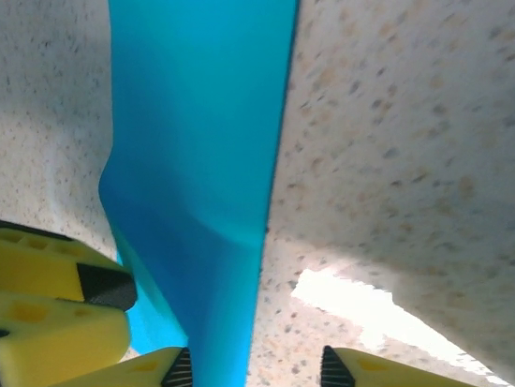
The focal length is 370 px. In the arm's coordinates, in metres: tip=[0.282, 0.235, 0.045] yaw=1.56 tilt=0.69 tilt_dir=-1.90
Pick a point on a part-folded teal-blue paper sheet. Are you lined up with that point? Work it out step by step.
Part-folded teal-blue paper sheet: pixel (200, 66)
Spot straight below the gripper: (326, 309)
Error right in the picture: about -0.052 m
Error up in the picture: about 0.080 m
Picture right, in the arm's axes = (cos(yaw), sin(yaw)) = (cos(1.56), sin(1.56)) = (0.011, 1.000)
Picture up, in the arm's axes = (-sin(yaw), cos(yaw)) = (-1.000, 0.011)
Move = error right * picture right + error up * picture up = -0.052 * (0.011, 1.000) + 0.080 * (-1.000, 0.011) = (-0.081, -0.051) m
Target = tip + move = (0.282, 0.235) + (-0.081, -0.051) = (0.201, 0.184) m
Distance to move = sqrt((-0.081)^2 + (-0.051)^2) = 0.096 m
Lined up (within 0.02 m)? 0.096 >= 0.02, so no
